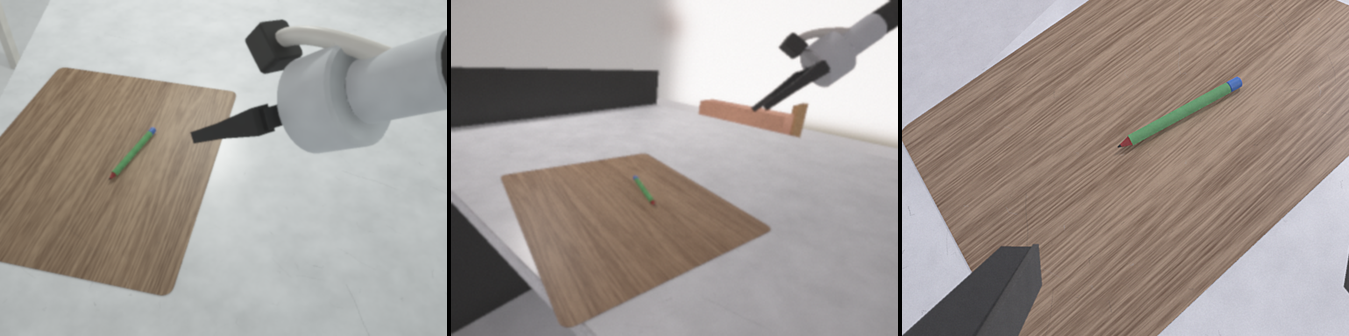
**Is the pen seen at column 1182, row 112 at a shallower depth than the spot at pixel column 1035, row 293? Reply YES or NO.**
NO

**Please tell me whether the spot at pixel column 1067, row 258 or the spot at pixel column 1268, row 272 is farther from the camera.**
spot at pixel column 1067, row 258

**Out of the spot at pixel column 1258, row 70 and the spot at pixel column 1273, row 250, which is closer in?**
spot at pixel column 1273, row 250

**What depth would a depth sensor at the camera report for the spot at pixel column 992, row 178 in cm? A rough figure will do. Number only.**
36

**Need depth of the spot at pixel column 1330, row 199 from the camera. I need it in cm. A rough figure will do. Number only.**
27

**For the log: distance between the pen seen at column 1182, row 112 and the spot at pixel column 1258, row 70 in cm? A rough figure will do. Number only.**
8

